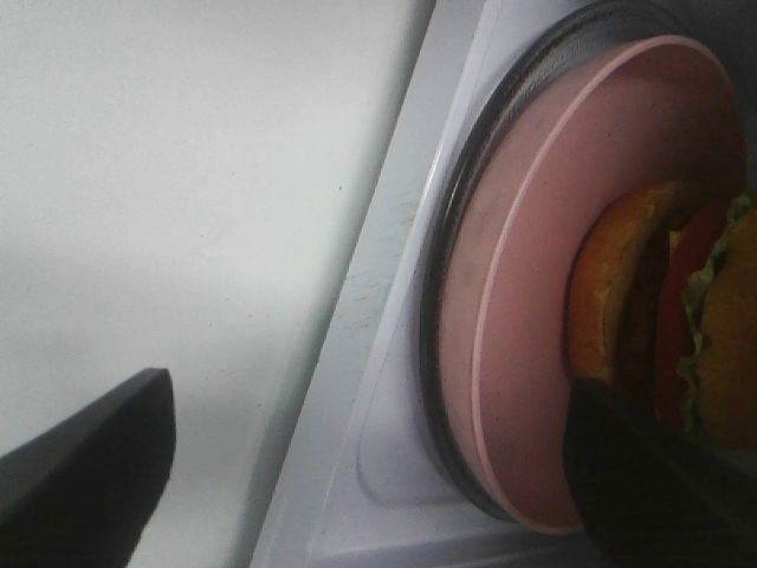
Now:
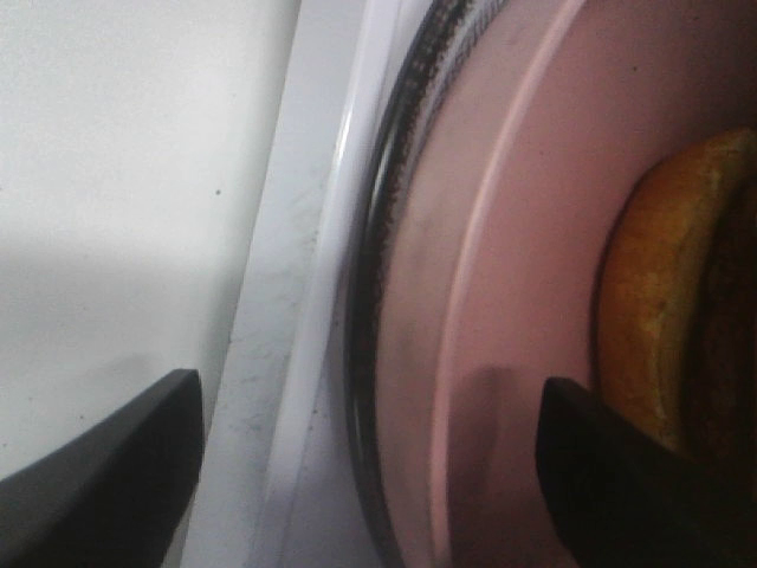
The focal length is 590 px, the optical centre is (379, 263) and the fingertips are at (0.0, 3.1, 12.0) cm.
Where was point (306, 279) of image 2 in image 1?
[404, 242]
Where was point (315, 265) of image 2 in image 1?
[411, 235]
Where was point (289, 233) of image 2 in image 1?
[393, 215]
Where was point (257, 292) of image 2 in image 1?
[367, 248]
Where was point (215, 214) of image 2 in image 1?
[338, 200]
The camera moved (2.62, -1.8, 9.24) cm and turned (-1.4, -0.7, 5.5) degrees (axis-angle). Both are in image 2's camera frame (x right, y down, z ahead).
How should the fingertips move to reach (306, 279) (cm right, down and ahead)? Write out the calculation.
Same point in image 1: (404, 242)
Lens distortion: small
With the camera's turn undone = (404, 242) rotated by (1.4, 0.7, -5.5) degrees = (408, 225)
Disparity in x = 408 - 306 = 102 px
Pixels from centre = 408 - 379 = 29 px
Depth = (focal length × move right - pixels from centre × move ahead) / disparity = (590 × 2.62 - 29 × 9.24) / 102 = (1545.8 - 267.96) / 102 = 1277.84 / 102 = 12.5 cm
Right of the camera = (x - centre x) × depth / focal length = (306 - 379) × 12.5 / 590 = -1.5 cm
Down from the camera = (y - centre y) × depth / focal length = (279 - 263) × 12.5 / 590 = 0.3 cm
From the fingertips = (right, down, depth) - fingertips = (-1.5, 0.3, 12.5) - (0.0, 3.1, 12.0) = (-1.5, -2.8, 0.5) cm
Would closing now pinch that exact spot? no
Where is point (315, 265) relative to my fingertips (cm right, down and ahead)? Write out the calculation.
Same point in image 1: (411, 235)
Lens distortion: small
With the camera's turn undone = (411, 235) rotated by (1.4, 0.7, -5.5) degrees = (415, 217)
Disparity in x = 415 - 315 = 100 px
Pixels from centre = 415 - 379 = 36 px
Depth = (focal length × move right - pixels from centre × move ahead) / disparity = (590 × 2.62 - 36 × 9.24) / 100 = (1545.8 - 332.64) / 100 = 1213.16 / 100 = 12.1 cm
Right of the camera = (x - centre x) × depth / focal length = (315 - 379) × 12.1 / 590 = -1.3 cm
Down from the camera = (y - centre y) × depth / focal length = (265 - 263) × 12.1 / 590 = 0.0 cm
From the fingertips = (right, down, depth) - fingertips = (-1.3, 0.0, 12.1) - (0.0, 3.1, 12.0) = (-1.3, -3.1, 0.1) cm
Would closing now pinch that exact spot? no
